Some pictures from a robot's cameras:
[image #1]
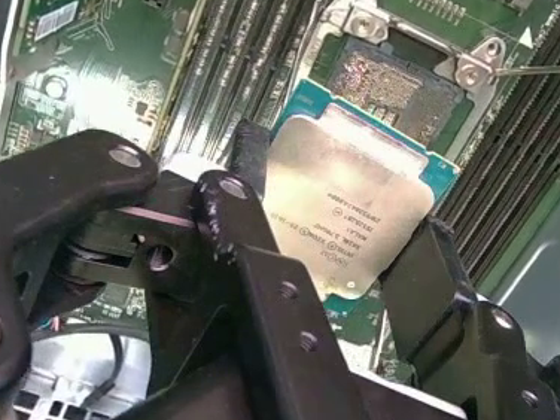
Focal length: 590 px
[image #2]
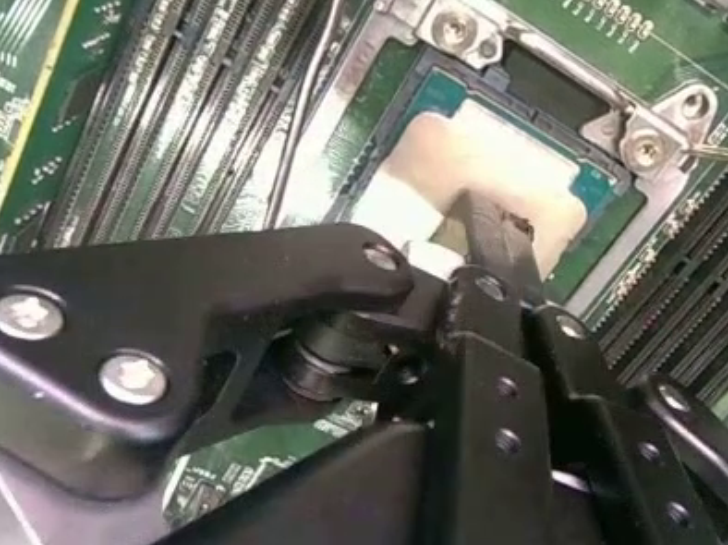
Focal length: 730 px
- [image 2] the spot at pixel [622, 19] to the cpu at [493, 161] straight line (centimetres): 4
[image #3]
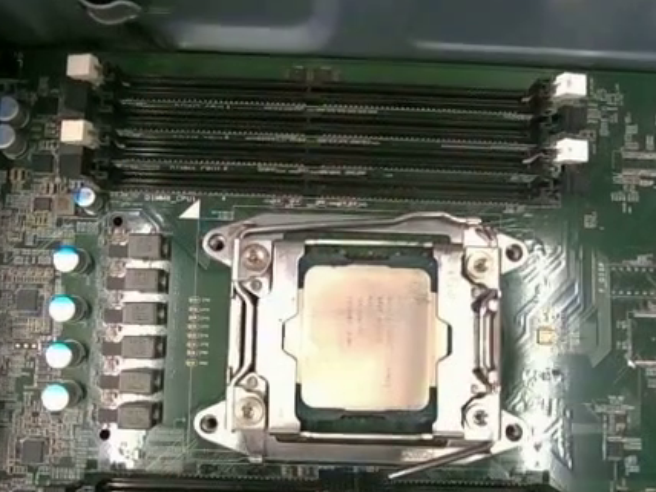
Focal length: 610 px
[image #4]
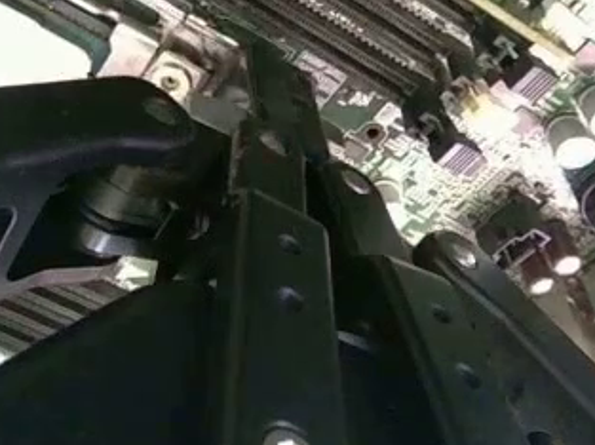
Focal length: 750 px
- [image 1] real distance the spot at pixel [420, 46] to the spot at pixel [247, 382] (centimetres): 18
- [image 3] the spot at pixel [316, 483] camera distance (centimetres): 18
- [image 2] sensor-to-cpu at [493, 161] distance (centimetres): 15
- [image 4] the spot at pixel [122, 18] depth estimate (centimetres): 14
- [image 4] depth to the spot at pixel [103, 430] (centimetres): 7
